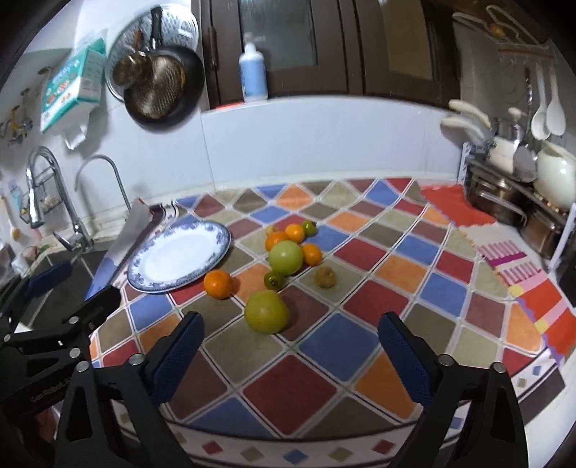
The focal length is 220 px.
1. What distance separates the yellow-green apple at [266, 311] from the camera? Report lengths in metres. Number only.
0.226
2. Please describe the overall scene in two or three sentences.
The photo shows a kitchen with a multicoloured tiled surface, on which round green and orange fruits and a plate with a blue rim are placed. A sink with a metal faucet is on the left, while pans and other cookware can be seen around the edges. Black robotic gripper parts extend into the foreground from both sides.
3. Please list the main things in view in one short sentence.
The view includes green and orange fruits, a plate, a faucet, a sink, hanging pans, pots, white utensils, a bottle and black gripper parts.
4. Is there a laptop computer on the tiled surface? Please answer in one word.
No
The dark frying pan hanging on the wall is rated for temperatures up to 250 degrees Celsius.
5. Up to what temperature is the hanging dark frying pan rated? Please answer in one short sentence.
The hanging dark frying pan is rated for temperatures up to 250 degrees Celsius.
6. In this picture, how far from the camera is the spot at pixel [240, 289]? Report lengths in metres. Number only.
0.307
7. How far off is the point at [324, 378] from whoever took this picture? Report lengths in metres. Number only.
0.194
